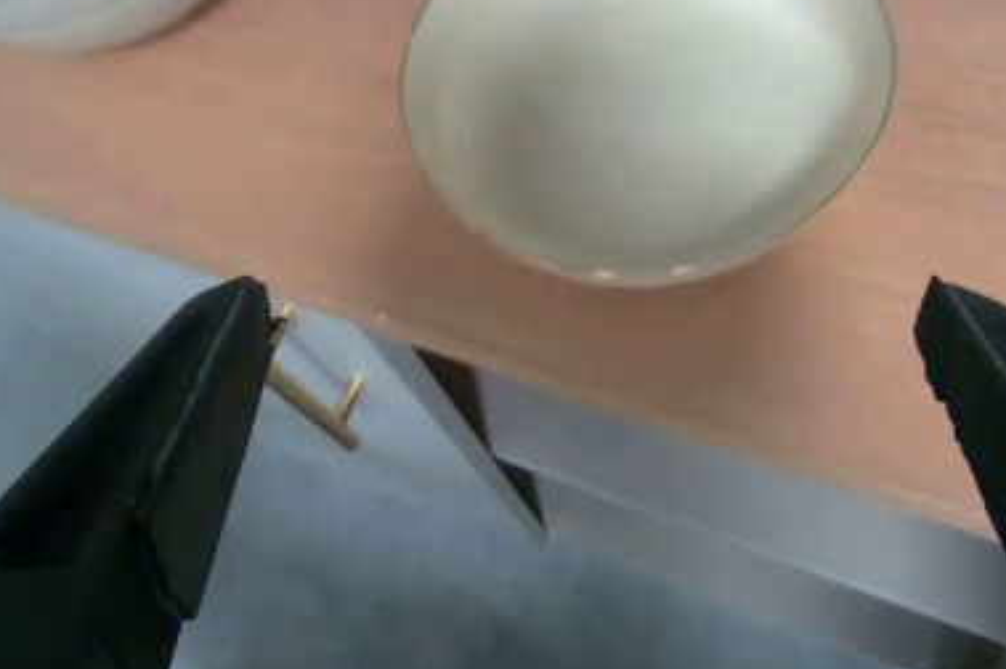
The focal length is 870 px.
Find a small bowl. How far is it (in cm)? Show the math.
Location: (648, 65)
Edges: (404, 84), (893, 84)
Size in pixels = 893 - 404 = 489 px
Physical size ≈ 15.1 cm
Distance = focal length · physical size / size in pixels = 870 · 15.1 / 489 = 26.9 cm
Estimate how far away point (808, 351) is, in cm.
25.0
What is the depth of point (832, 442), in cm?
24.1
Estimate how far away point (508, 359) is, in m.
0.270
